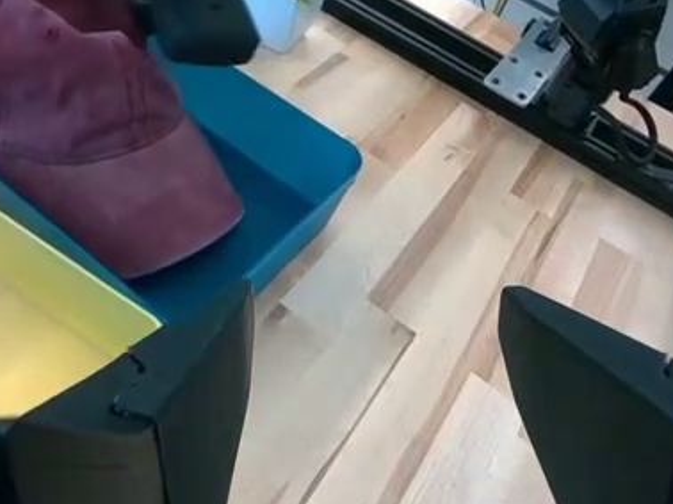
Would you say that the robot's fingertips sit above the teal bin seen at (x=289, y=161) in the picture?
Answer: no
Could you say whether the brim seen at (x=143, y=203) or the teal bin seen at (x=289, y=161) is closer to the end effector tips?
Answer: the brim
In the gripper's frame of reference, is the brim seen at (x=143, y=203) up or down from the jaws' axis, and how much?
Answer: 5.6 cm down
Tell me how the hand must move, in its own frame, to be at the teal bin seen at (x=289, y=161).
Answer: 4.4 cm to the left, then 6.2 cm down, then 33.3 cm forward
